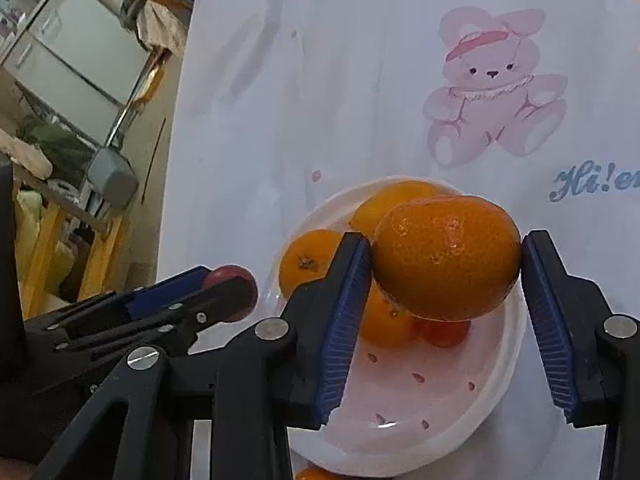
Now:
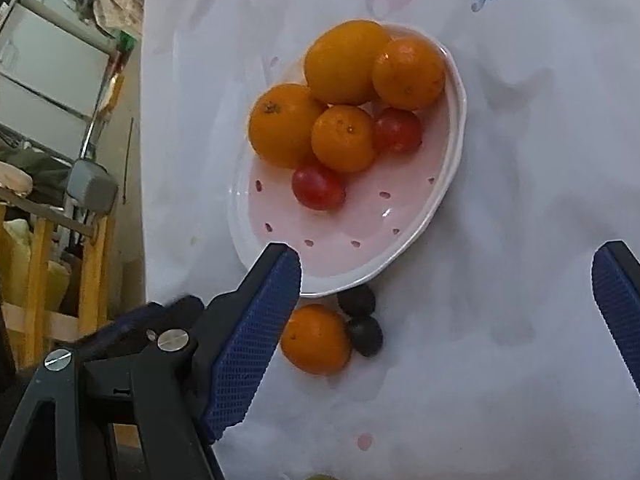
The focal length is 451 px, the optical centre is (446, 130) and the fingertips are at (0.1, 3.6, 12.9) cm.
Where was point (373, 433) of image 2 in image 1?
out of view
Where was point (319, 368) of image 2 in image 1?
out of view
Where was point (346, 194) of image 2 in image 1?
[377, 358]
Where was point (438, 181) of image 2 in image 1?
[482, 393]
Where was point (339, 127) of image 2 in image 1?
[382, 306]
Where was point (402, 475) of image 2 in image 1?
out of view
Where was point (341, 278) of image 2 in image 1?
[360, 460]
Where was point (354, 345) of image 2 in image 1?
out of view
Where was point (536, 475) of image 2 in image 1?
out of view
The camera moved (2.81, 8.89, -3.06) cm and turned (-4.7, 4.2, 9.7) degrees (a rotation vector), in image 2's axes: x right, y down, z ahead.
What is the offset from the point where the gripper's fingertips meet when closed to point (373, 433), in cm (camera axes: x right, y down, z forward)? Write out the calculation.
Same point in image 1: out of view, so can't triangulate
Depth by eye ≈ 20.5 cm
Right of the camera ≈ -4.0 cm
Down from the camera ≈ 16.7 cm
From the fingertips = (right, down, depth) − fingertips = (-4.0, 16.7, 20.5) − (0.1, 3.6, 12.9) = (-4.1, 13.1, 7.6) cm
Would closing now pinch that exact spot? no
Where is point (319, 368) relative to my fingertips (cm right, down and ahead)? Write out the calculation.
Same point in image 1: out of view, so can't triangulate
Depth by eye ≈ 22.6 cm
Right of the camera ≈ -7.3 cm
Down from the camera ≈ 13.7 cm
From the fingertips = (right, down, depth) − fingertips = (-7.3, 13.7, 22.6) − (0.1, 3.6, 12.9) = (-7.4, 10.1, 9.7) cm
Would closing now pinch that exact spot? no
